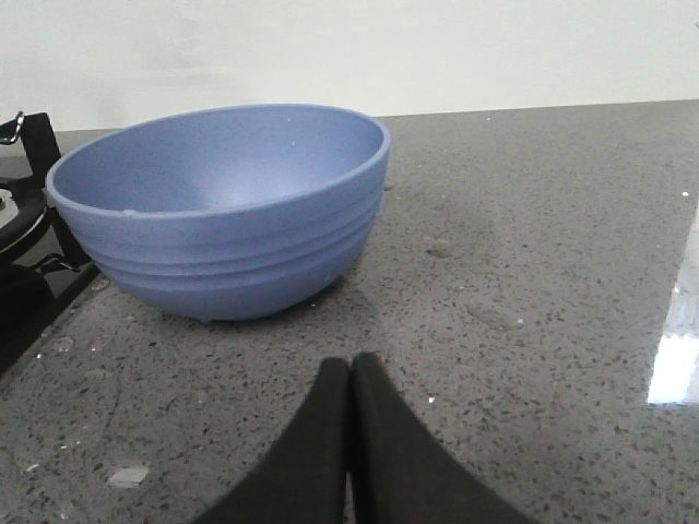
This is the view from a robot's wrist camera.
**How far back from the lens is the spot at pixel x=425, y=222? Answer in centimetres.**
32.7 cm

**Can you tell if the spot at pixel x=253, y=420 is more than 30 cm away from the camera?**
No

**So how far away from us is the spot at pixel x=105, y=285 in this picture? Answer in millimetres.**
286 mm

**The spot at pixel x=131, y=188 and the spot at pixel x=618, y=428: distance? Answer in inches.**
9.5 in

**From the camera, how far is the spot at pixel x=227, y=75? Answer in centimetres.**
55.1 cm

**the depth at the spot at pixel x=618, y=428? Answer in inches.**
7.1 in

